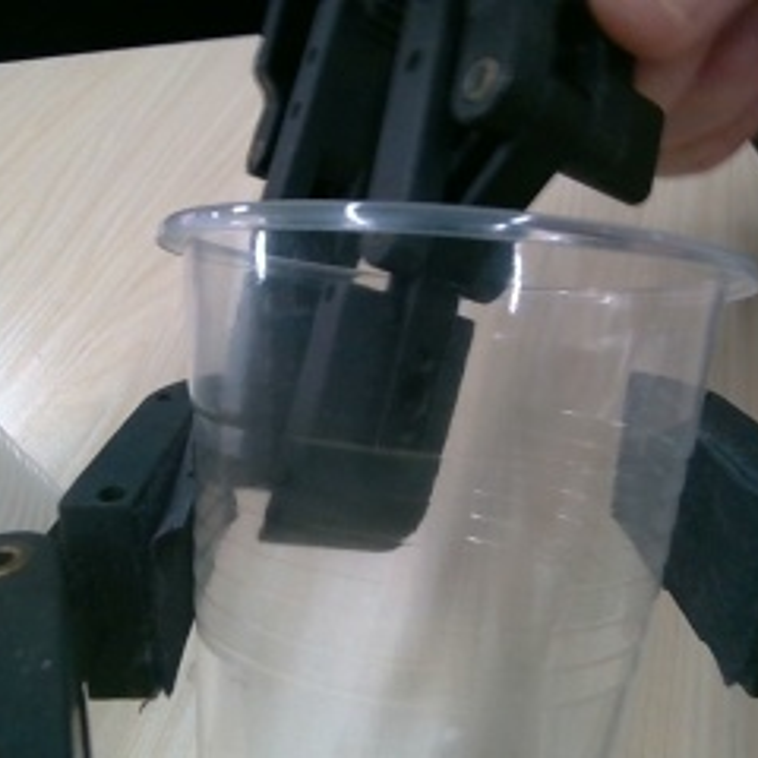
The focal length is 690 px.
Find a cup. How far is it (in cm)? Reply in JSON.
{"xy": [446, 371], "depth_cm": 6.3}
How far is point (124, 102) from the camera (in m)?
0.440
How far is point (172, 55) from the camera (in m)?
0.478
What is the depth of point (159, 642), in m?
0.074
